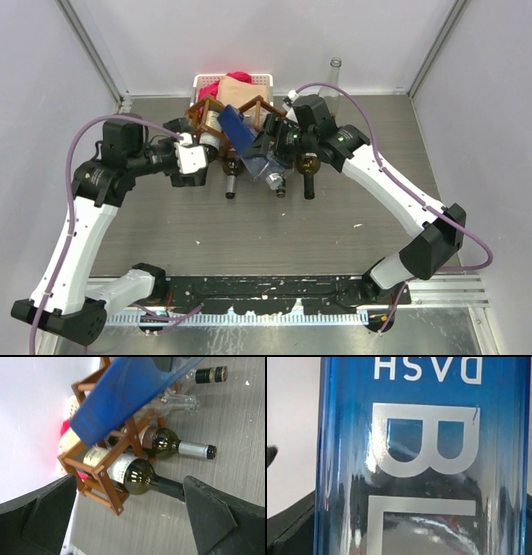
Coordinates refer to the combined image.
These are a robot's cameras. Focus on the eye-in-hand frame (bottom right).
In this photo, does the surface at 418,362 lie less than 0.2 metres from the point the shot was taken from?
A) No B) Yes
B
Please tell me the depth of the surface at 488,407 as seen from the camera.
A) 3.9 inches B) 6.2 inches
A
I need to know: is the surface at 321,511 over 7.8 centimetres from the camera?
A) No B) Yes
B
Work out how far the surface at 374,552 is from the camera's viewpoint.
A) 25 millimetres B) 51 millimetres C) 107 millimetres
C
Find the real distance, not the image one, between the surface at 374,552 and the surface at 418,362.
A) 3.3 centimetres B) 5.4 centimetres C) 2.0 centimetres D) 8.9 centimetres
B
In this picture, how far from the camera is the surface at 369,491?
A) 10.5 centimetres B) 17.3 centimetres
A
